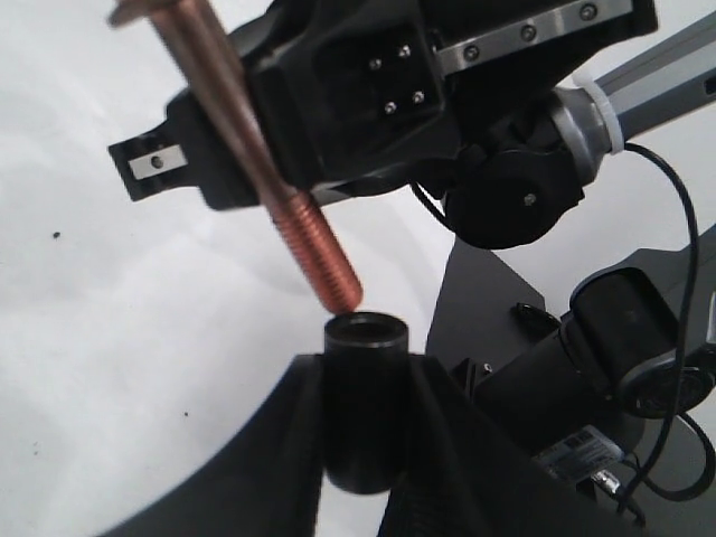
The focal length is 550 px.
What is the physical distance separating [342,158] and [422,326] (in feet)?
1.19

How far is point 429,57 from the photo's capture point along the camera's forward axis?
0.457ft

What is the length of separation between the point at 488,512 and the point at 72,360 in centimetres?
24.2

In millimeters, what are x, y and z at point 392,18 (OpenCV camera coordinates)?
(8, -56, 137)

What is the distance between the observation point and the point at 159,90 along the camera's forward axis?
462 millimetres

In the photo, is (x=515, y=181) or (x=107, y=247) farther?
(x=107, y=247)

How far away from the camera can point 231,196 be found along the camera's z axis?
12.9 centimetres

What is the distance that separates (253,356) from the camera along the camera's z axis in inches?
12.84

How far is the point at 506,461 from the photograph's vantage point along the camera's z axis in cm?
7.6

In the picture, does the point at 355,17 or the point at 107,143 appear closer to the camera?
the point at 355,17

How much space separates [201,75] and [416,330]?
14.86 inches

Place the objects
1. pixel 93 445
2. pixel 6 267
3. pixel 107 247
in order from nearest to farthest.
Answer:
pixel 93 445, pixel 6 267, pixel 107 247

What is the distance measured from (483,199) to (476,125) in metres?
0.06

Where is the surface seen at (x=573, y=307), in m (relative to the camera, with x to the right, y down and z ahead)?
(0.158, 0.046, 0.409)

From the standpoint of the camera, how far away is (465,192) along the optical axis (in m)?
0.25

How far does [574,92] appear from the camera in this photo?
10.25 inches

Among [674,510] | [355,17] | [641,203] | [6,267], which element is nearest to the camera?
[355,17]

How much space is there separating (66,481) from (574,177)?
0.25m

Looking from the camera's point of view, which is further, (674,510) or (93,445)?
(674,510)

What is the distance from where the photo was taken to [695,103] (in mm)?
253

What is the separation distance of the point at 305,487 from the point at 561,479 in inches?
15.31

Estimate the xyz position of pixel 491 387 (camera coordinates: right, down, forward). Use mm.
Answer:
(104, 112, 433)

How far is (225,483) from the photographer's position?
70 millimetres
